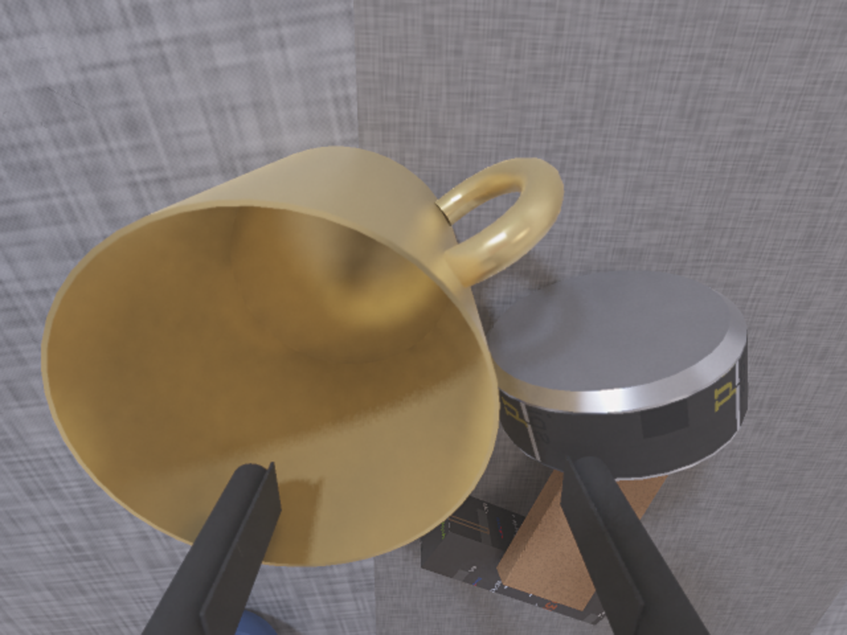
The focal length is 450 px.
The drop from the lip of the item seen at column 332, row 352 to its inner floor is 4 inches.
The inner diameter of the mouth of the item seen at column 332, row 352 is 4 inches.
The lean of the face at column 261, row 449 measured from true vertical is 0 degrees.
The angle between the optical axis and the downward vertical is 26 degrees.
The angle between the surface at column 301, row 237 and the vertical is 90 degrees.
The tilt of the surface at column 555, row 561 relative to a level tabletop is 15 degrees.
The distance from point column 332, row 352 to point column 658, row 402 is 5 inches.
